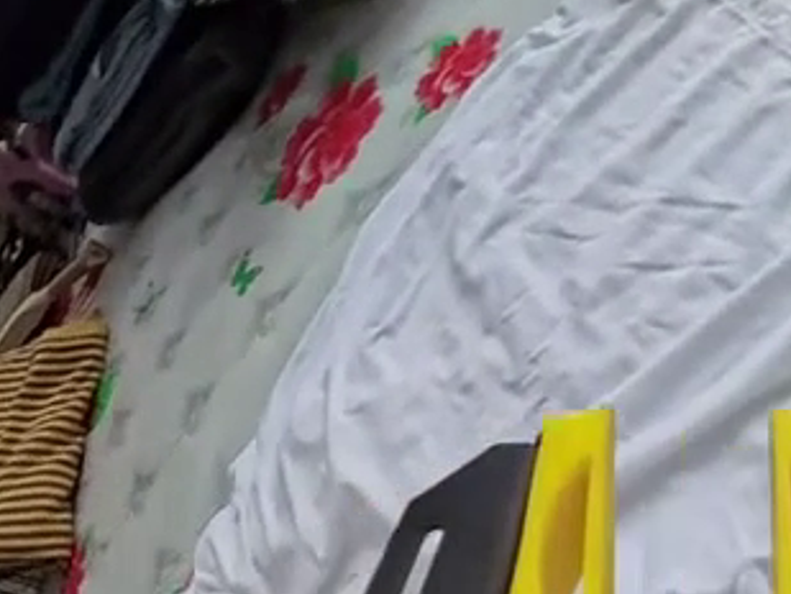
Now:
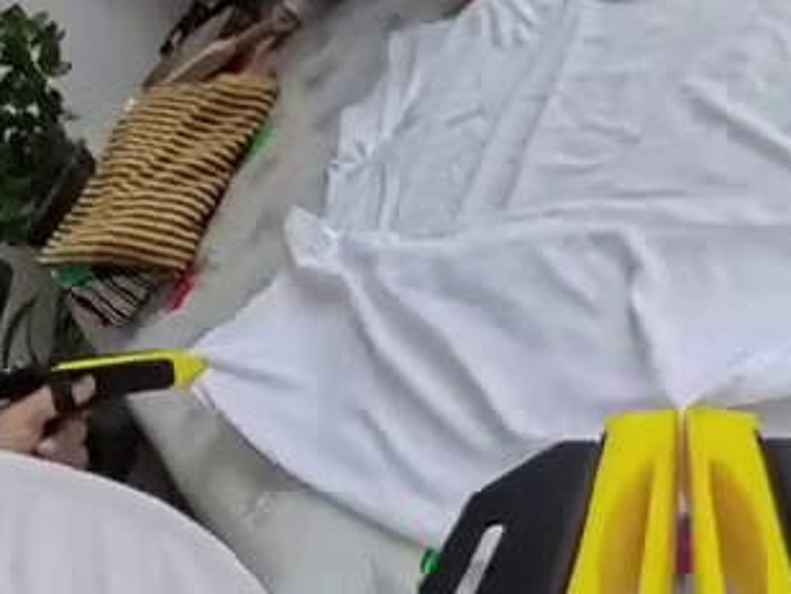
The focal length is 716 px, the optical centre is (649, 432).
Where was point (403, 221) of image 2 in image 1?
[303, 443]
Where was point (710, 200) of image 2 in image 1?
[678, 316]
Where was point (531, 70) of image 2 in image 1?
[392, 231]
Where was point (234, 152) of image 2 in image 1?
[81, 411]
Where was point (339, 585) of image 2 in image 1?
out of view
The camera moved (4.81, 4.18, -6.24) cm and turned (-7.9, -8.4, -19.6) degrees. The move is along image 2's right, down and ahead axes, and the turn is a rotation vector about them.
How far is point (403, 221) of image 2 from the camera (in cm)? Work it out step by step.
Match in image 1: (303, 443)
Lens distortion: too large to triangulate
Depth by eye ≈ 50.5 cm
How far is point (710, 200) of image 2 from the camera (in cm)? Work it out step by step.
Match in image 1: (678, 316)
Lens distortion: small
With the camera's turn undone = (678, 316) rotated by (7.9, 8.4, 19.6) degrees = (842, 246)
Shift in x = 842 − 710 = 132 px
Pixels from centre = 842 − 649 = 193 px
Depth = (focal length × move right − pixels from centre × move ahead) ÷ shift = (716 × 4.81 − 193 × (-6.24)) ÷ 132 = (3443.96 − (-1204.32)) ÷ 132 = 4648.28 ÷ 132 = 35.2 cm
